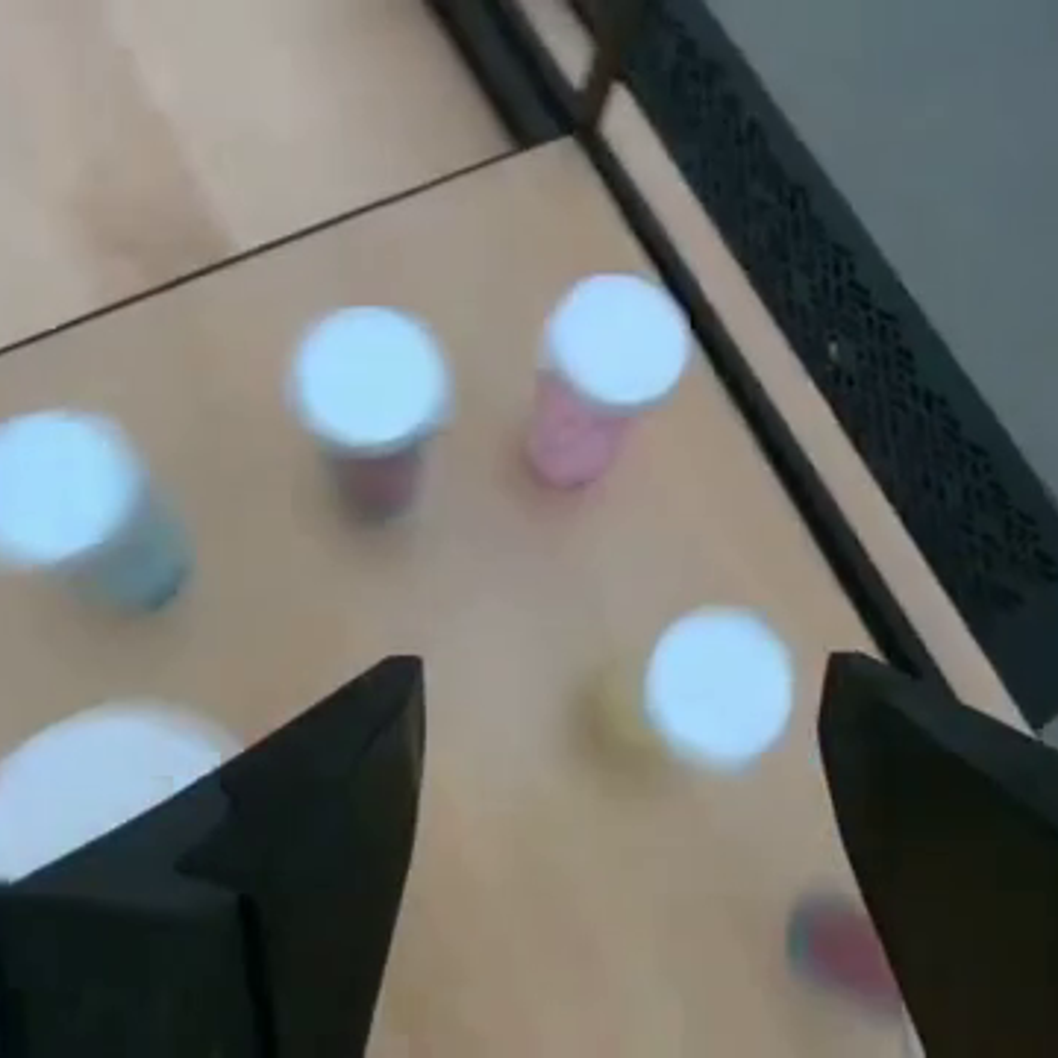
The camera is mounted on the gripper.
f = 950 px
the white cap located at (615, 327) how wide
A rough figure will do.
around 26 mm
